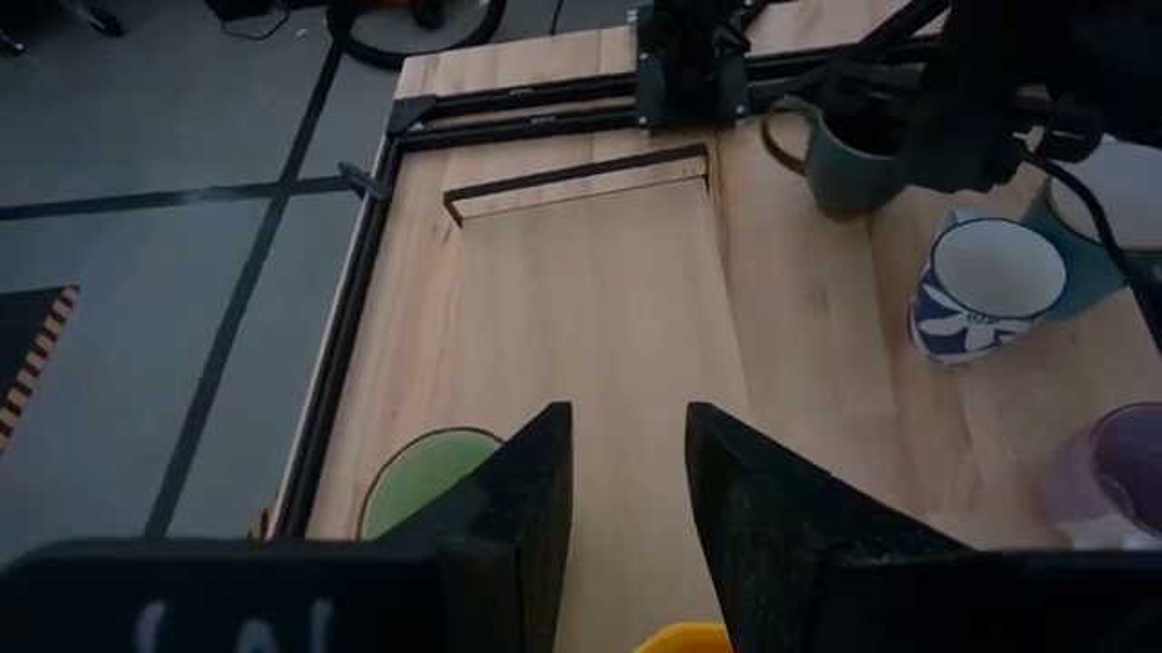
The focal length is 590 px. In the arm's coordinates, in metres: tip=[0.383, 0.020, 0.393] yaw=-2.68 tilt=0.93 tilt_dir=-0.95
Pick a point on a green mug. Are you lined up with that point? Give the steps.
Green mug: pixel (445, 454)
Spot straight below the gripper: (702, 612)
Error right in the image ≈ -0.112 m
Error up in the image ≈ 0.060 m
Image right, in the arm's axes = (cos(yaw), sin(yaw)) = (cos(-2.68), sin(-2.68)) = (-0.895, -0.445)
Image up, in the arm's axes = (-sin(yaw), cos(yaw)) = (0.445, -0.895)
Move = error right * image right + error up * image up = -0.112 * (-0.895, -0.445) + 0.060 * (0.445, -0.895) = (0.127, -0.004) m
New position = tip + move = (0.383, 0.020) + (0.127, -0.004) = (0.510, 0.016) m
Length of the move = sqrt(0.127^2 + (-0.004)^2) = 0.127 m
Lined up (within 0.02 m)? 0.127 >= 0.02, so no
